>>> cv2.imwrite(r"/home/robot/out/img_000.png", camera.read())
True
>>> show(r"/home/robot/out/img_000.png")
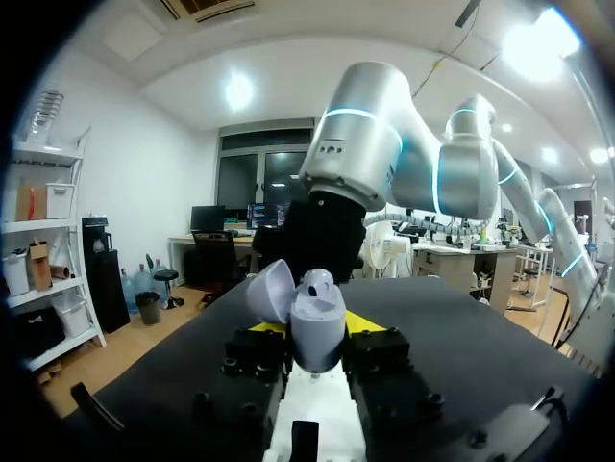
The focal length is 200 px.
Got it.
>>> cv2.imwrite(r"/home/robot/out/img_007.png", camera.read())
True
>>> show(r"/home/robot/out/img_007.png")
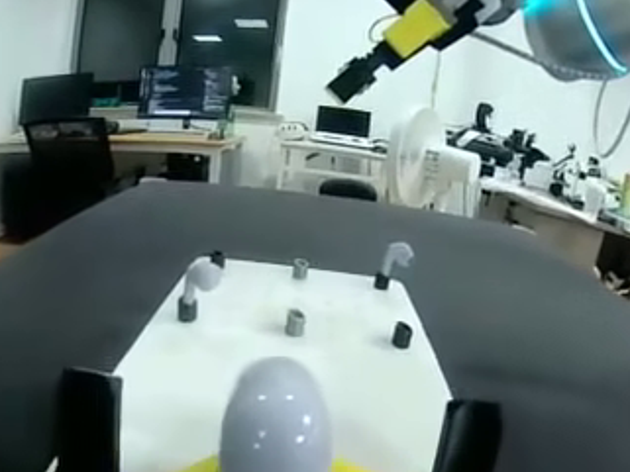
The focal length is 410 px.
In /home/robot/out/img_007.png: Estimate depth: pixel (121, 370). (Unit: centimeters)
About 16.1 cm.

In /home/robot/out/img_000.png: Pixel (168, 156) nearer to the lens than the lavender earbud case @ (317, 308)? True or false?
False.

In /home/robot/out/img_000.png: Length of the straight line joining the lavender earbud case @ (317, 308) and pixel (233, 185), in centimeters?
About 345.9 cm.

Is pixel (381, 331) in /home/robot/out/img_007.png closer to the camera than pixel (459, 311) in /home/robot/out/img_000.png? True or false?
True.

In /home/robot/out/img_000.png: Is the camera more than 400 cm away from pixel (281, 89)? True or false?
False.

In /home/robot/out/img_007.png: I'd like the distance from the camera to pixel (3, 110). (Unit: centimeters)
About 220.7 cm.

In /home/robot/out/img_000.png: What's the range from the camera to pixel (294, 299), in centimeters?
About 10.0 cm.

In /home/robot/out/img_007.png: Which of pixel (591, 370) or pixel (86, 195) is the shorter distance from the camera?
Pixel (591, 370).

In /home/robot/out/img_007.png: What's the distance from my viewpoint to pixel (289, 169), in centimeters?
About 258.2 cm.

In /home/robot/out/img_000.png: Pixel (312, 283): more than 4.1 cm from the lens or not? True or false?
True.

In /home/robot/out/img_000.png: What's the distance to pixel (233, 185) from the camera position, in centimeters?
About 312.8 cm.

